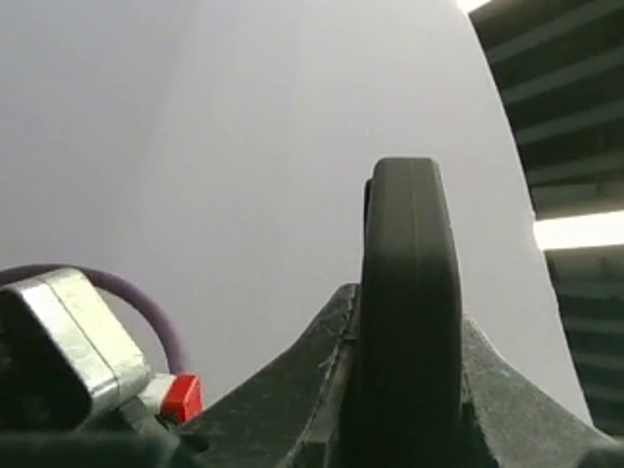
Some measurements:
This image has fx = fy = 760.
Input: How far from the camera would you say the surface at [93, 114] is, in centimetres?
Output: Approximately 73 cm.
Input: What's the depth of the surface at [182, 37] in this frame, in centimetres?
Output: Approximately 76 cm.
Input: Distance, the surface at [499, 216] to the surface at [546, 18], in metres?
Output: Approximately 1.83 m.
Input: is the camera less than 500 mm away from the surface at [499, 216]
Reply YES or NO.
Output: NO.
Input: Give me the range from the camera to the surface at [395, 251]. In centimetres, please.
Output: Approximately 11 cm.
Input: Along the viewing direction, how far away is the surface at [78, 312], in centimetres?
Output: Approximately 22 cm.
